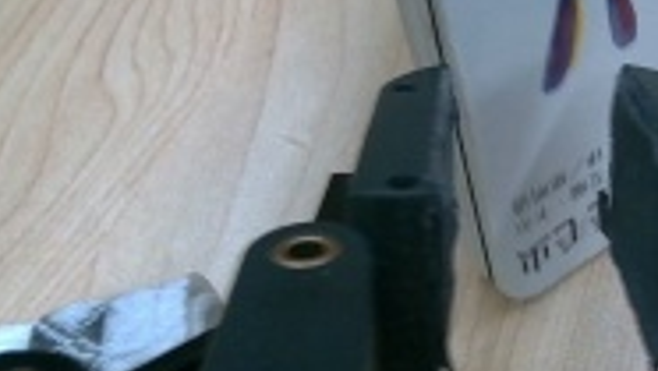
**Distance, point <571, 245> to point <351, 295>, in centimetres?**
It comes to 8.7 centimetres.

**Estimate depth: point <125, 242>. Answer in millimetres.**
164 millimetres.

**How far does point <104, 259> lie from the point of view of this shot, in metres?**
I'd say 0.163 metres.

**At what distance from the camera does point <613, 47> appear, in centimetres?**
I'd estimate 11.4 centimetres.

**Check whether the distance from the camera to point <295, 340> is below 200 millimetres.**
Yes.

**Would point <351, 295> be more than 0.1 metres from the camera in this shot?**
No.

